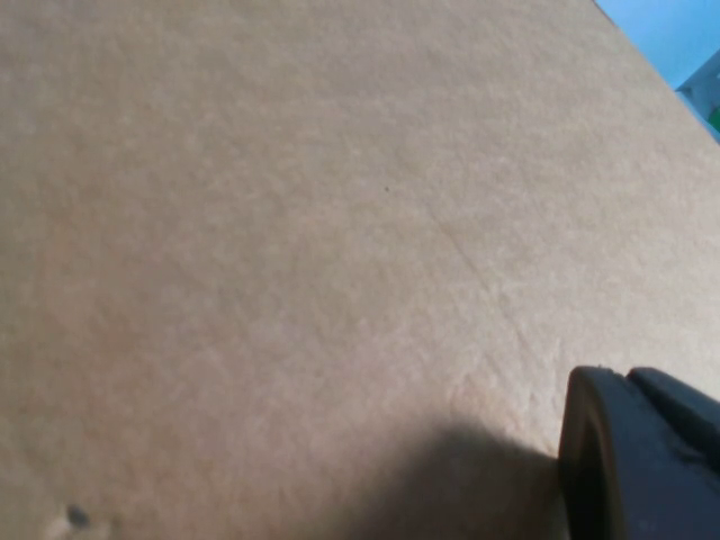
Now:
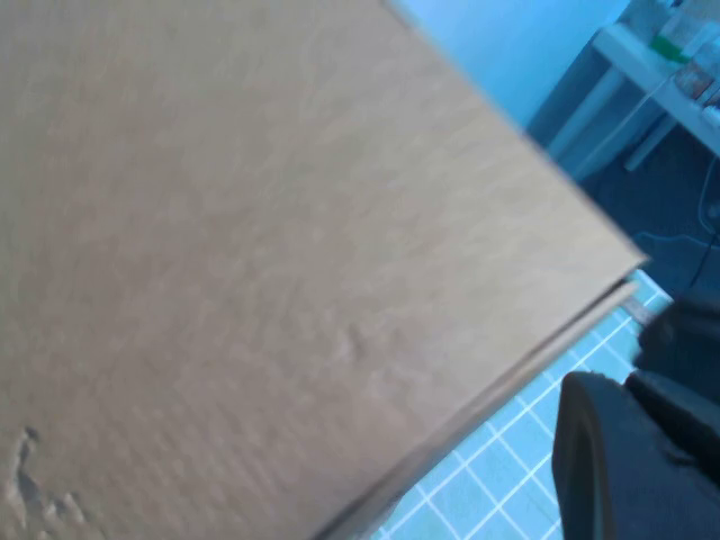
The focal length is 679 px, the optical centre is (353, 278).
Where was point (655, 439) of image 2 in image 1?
on the gripper
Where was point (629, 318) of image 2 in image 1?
hidden
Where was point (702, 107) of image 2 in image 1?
out of view
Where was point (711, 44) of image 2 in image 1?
out of view
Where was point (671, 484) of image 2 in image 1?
on the gripper
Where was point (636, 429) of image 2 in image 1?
on the gripper
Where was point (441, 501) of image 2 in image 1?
out of view
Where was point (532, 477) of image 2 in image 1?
out of view
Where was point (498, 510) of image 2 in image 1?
out of view
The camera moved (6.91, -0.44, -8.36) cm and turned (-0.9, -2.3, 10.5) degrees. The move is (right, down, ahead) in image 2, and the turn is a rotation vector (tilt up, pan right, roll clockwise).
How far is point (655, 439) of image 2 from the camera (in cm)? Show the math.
In image 1: it moves with the camera, so can't triangulate
Estimated depth ≈ 9.0 cm
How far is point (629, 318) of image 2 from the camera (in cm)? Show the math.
In image 1: hidden, so can't triangulate
Estimated depth ≈ 70.3 cm
